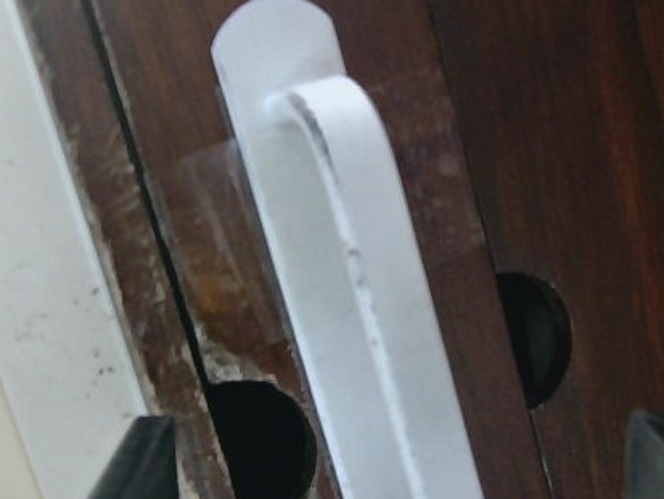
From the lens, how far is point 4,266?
164mm

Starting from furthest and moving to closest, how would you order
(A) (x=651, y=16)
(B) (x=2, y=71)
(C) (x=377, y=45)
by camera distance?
(A) (x=651, y=16)
(C) (x=377, y=45)
(B) (x=2, y=71)

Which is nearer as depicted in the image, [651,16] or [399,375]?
[399,375]

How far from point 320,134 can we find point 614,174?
0.103 meters

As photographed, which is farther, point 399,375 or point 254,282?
point 254,282

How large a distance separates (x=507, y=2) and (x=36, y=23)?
11.5cm

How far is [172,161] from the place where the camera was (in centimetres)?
16.9

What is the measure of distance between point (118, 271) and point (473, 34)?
10.6 centimetres

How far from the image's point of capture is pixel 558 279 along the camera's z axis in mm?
205

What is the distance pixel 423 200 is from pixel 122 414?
0.088 meters

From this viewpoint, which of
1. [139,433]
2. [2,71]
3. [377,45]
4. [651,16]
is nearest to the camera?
[139,433]

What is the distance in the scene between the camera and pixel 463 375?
0.643 feet

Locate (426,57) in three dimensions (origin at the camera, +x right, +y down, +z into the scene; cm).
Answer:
(2.4, -4.8, 18.7)

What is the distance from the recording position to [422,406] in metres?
0.153

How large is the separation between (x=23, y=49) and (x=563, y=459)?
171mm

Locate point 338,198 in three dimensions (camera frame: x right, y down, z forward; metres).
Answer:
(0.001, -0.010, 0.145)

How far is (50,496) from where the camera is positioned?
17.1 cm

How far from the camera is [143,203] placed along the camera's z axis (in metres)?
0.168

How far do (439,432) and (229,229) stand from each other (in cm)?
6.5

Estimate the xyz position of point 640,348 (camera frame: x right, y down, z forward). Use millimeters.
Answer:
(89, 28, 215)

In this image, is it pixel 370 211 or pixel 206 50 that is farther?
pixel 206 50

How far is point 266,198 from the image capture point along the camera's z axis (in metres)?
0.171

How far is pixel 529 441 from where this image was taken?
204 millimetres
